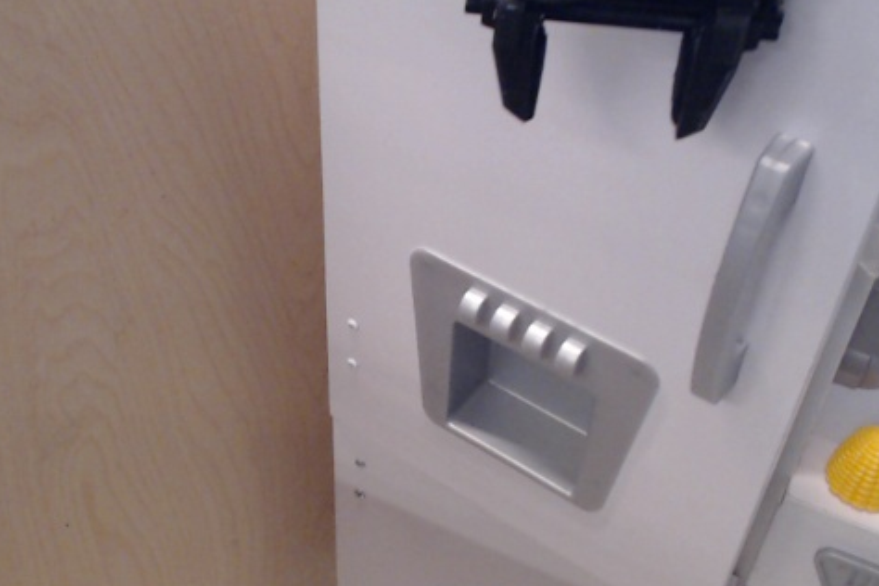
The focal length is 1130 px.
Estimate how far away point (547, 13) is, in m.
0.376
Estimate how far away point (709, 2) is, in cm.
36.5
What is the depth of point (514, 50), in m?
0.379
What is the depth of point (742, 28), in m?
0.354
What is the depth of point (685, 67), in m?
0.393
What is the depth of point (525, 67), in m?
0.384
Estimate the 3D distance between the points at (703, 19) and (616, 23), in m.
0.028
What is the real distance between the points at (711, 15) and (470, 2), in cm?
7.8
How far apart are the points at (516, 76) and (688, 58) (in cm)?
5.9
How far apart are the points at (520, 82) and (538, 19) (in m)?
0.026
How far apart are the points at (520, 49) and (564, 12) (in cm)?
1.9
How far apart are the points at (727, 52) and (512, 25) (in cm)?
6.9
